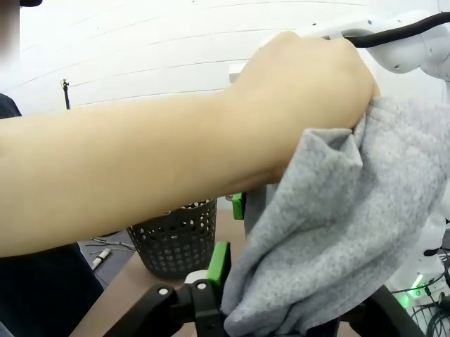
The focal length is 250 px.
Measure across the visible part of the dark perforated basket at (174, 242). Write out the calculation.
Actual size ≈ 18.7 cm
Edge pixels: (140, 258), (214, 230)
Size in the image = sqrt((214 - 140)^2 + (258 - 230)^2) = 79 px
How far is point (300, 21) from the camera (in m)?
1.373
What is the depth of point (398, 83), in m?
1.326
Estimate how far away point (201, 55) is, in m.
1.587
